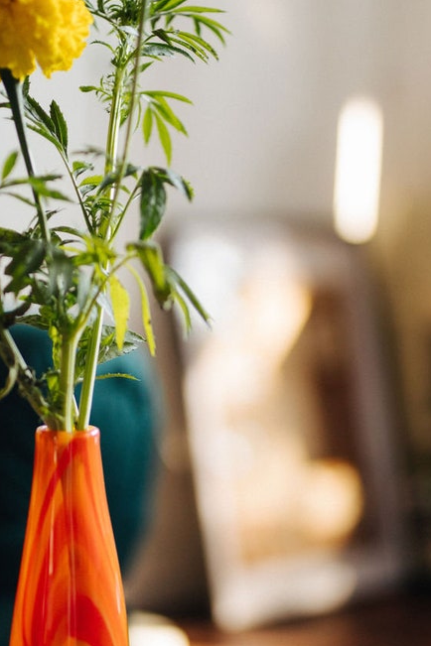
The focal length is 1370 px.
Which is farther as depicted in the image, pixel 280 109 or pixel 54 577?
pixel 280 109

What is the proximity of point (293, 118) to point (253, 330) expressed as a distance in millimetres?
551

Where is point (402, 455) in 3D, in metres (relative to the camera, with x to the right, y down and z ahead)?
(0.47, 0.33, 3.43)

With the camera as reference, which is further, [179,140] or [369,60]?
[369,60]

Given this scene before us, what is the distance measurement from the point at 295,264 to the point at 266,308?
152mm

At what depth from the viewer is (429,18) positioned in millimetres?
3572

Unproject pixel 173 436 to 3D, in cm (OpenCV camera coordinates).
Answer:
(-9, 25, 306)

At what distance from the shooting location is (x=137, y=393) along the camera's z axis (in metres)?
1.55

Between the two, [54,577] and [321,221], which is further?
[321,221]

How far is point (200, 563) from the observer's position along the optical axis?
3.18m

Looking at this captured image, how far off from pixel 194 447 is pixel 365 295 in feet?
2.21

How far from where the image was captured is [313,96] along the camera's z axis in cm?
336

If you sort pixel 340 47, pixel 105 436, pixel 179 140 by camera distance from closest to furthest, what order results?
pixel 105 436
pixel 179 140
pixel 340 47

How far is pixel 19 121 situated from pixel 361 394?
259cm

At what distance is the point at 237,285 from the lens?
3125 millimetres

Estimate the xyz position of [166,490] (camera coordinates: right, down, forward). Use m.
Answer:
(-0.11, 0.38, 3.09)

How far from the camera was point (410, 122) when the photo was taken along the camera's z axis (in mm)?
3574

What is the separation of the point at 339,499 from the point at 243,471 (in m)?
0.32

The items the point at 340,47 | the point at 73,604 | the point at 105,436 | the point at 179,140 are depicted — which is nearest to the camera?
the point at 73,604

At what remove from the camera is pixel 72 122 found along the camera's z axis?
1.00m

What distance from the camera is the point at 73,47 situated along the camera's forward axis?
2.61ft

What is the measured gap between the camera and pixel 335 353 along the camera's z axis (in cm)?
334

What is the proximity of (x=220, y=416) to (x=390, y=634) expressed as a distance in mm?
595
